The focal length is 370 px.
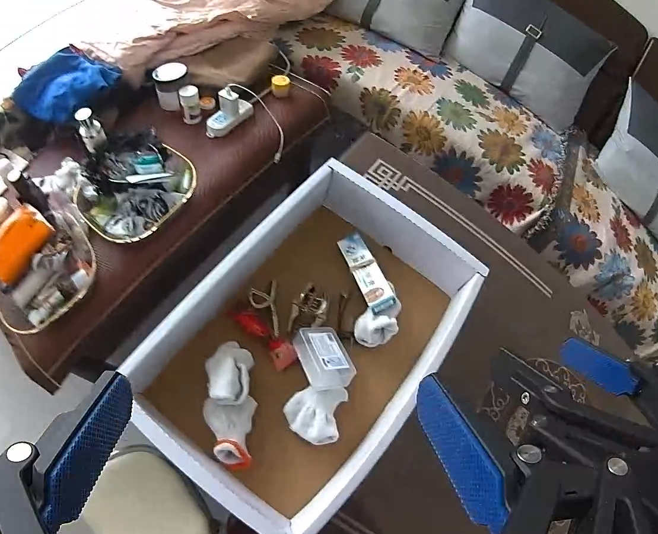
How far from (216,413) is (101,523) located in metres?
0.502

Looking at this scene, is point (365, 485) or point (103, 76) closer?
point (365, 485)

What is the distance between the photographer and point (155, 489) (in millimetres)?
606

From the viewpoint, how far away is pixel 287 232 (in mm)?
615

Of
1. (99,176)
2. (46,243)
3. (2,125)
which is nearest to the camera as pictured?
(46,243)

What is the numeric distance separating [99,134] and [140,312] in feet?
1.290

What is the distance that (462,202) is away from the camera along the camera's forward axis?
2.432ft

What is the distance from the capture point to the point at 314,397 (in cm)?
48.1

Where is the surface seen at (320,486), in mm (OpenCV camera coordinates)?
(-1, 313, 457)

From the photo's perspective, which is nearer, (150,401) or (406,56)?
(150,401)

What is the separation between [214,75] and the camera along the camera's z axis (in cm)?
81.0

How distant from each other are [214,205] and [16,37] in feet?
8.636

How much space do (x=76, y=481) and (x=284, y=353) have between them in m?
0.454

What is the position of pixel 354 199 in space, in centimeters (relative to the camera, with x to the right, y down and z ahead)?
(4.4, -11.3, 60.8)

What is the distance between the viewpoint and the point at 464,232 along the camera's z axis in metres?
0.703

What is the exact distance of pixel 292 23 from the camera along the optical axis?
1.125m

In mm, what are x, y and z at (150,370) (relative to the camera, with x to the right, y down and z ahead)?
(-244, 146, 450)

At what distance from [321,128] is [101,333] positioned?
29.71 inches

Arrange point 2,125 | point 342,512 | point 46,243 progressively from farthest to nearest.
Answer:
point 2,125
point 46,243
point 342,512

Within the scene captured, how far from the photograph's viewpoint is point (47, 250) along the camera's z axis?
52.6cm

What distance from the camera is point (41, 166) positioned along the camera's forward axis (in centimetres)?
69.3

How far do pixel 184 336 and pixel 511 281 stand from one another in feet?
2.001
